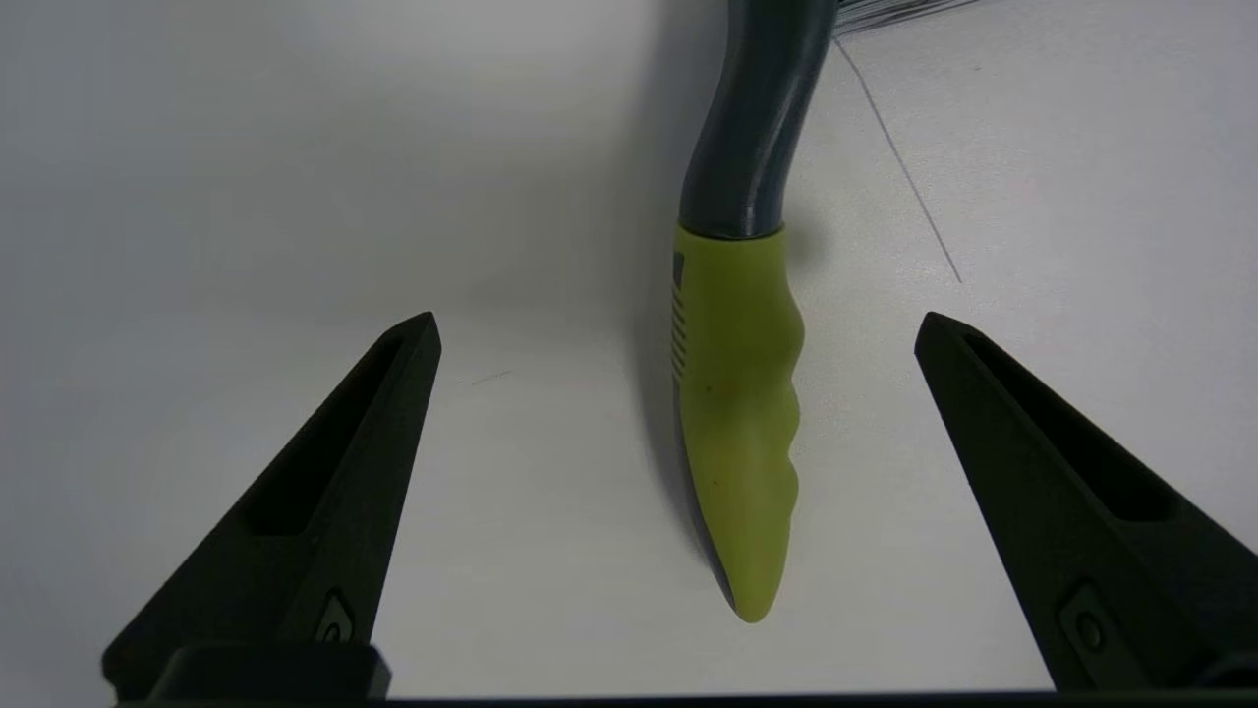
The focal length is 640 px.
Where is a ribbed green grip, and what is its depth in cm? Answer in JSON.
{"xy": [735, 313], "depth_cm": 12.6}
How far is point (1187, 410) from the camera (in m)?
0.171
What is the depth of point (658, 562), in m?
0.192
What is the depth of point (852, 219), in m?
0.150
